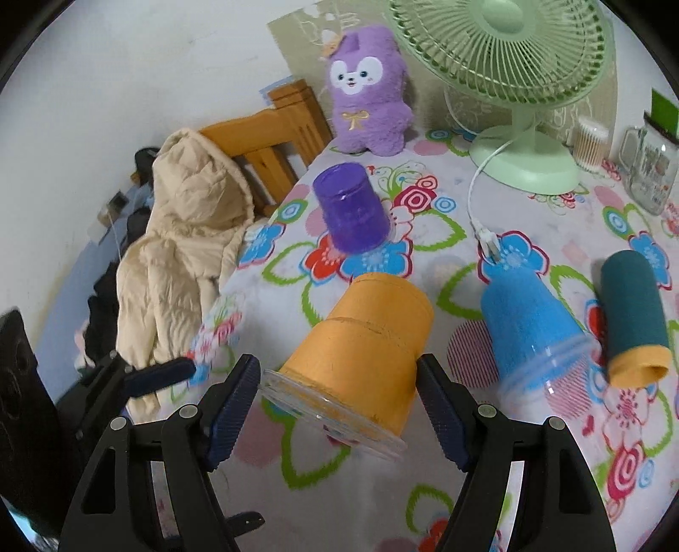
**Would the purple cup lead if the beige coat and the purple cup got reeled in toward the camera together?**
yes

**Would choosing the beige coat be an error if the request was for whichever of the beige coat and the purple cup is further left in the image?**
no

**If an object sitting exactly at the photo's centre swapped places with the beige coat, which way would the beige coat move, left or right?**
right

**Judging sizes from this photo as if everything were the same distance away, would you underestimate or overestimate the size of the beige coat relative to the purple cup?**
underestimate

